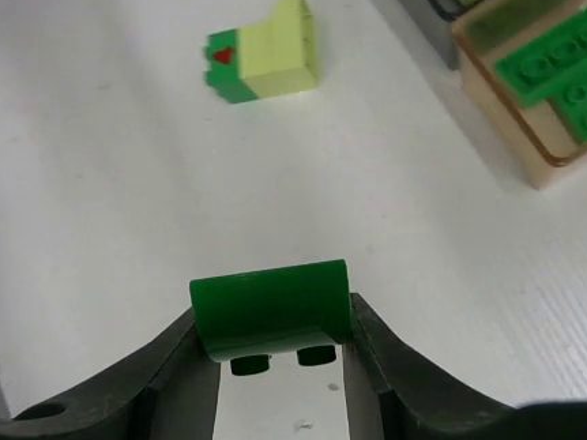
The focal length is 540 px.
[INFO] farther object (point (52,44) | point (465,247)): point (52,44)
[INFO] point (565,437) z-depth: 3.2 cm
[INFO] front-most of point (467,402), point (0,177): point (467,402)
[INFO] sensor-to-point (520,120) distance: 22.5 cm
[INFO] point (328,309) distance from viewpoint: 11.6 cm
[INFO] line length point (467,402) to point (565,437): 4.5 cm
